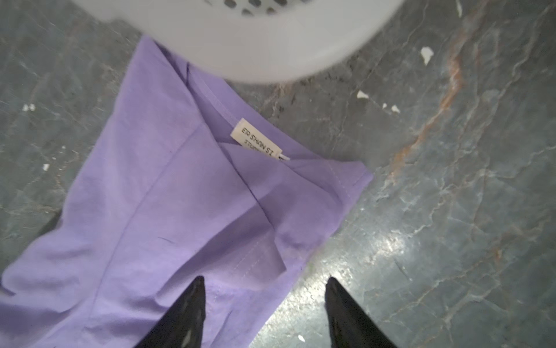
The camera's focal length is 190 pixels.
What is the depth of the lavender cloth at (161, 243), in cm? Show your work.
Real span ≈ 19.1 cm
Opposite edges: (70, 189), (274, 310)
Span in pixels = sqrt((274 - 70)^2 + (310 - 189)^2) = 237 px
Distance = focal length * real span / span in pixels = 190 * 19.1 / 237 = 15.3 cm
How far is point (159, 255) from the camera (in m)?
0.15
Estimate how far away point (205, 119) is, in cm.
15.3
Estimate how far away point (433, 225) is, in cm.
13.7
